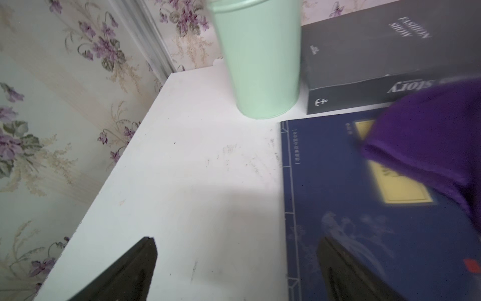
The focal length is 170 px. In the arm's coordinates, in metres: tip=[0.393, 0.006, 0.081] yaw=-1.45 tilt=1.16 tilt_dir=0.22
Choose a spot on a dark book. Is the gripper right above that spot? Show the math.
Dark book: at (376, 53)
Going straight down, the gripper lands at: (256, 263)
Gap right in the image ≈ 0.177 m
Gap up in the image ≈ 0.204 m
Image right, in the arm's axes = (cos(yaw), sin(yaw)) = (cos(-1.45), sin(-1.45)) = (0.121, -0.993)
Image up, in the arm's axes = (-sin(yaw), cos(yaw)) = (0.993, 0.121)
Move = gap right · image right + gap up · image up = 0.177 · (0.121, -0.993) + 0.204 · (0.993, 0.121) = (0.224, -0.151) m
Goal = tip + move = (0.393, 0.006) + (0.224, -0.151) = (0.617, -0.145) m
Length of the move = √(0.224² + (-0.151)²) = 0.270 m
Lined up (within 0.02 m)? 0.270 ≥ 0.02, so no
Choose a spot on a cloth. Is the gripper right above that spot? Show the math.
Cloth: at (423, 139)
Going straight down, the gripper lands at: (256, 263)
Gap right in the image ≈ 0.163 m
Gap up in the image ≈ 0.081 m
Image right, in the arm's axes = (cos(yaw), sin(yaw)) = (cos(-1.45), sin(-1.45)) = (0.121, -0.993)
Image up, in the arm's axes = (-sin(yaw), cos(yaw)) = (0.993, 0.121)
Move = gap right · image right + gap up · image up = 0.163 · (0.121, -0.993) + 0.081 · (0.993, 0.121) = (0.100, -0.152) m
Goal = tip + move = (0.393, 0.006) + (0.100, -0.152) = (0.493, -0.146) m
Length of the move = √(0.100² + (-0.152)²) = 0.182 m
Lined up (within 0.02 m)? 0.182 ≥ 0.02, so no
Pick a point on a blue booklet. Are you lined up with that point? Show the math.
Blue booklet: at (406, 231)
Going straight down, the gripper lands at: (256, 263)
Gap right in the image ≈ 0.122 m
Gap up in the image ≈ 0.014 m
Image right, in the arm's axes = (cos(yaw), sin(yaw)) = (cos(-1.45), sin(-1.45)) = (0.121, -0.993)
Image up, in the arm's axes = (-sin(yaw), cos(yaw)) = (0.993, 0.121)
Move = gap right · image right + gap up · image up = 0.122 · (0.121, -0.993) + 0.014 · (0.993, 0.121) = (0.029, -0.119) m
Goal = tip + move = (0.393, 0.006) + (0.029, -0.119) = (0.422, -0.113) m
Length of the move = √(0.029² + (-0.119)²) = 0.122 m
Lined up (within 0.02 m)? 0.122 ≥ 0.02, so no
